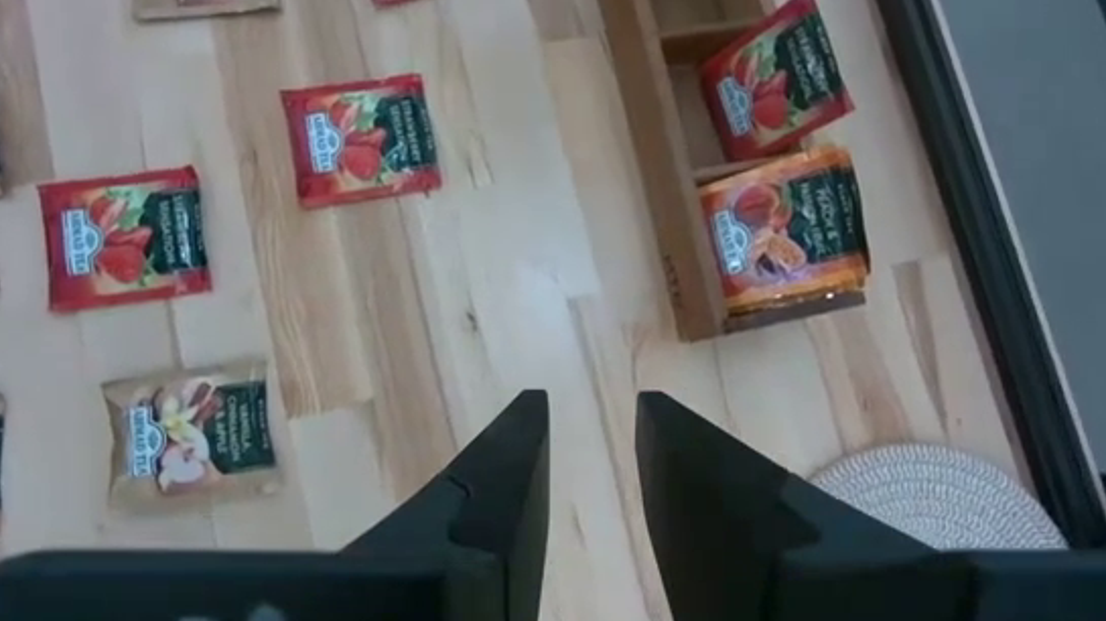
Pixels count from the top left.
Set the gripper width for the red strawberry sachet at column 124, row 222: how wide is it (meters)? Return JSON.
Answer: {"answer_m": 0.071}
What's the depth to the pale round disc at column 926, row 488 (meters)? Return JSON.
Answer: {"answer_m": 0.368}
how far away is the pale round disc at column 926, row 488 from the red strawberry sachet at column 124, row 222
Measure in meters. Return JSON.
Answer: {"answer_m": 0.451}
